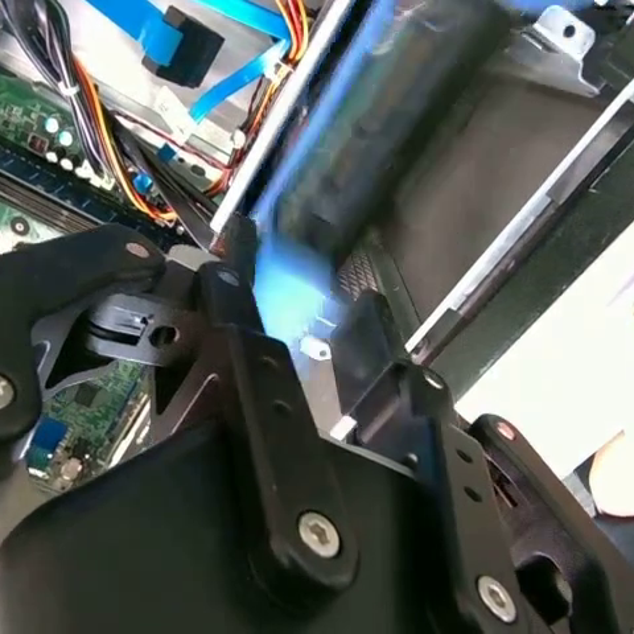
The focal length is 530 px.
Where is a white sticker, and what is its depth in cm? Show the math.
Pixel: (171, 108)
Endpoints: (159, 90), (188, 136)
Size in pixels = √((188 - 159)² + (136 - 90)²) = 54 px
Physical size ≈ 2.6 cm
Depth = focal length · physical size / size in pixels = 530 · 2.6 / 54 = 25.5 cm
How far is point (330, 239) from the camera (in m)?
0.180
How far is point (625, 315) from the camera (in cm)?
35.7
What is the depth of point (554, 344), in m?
0.377
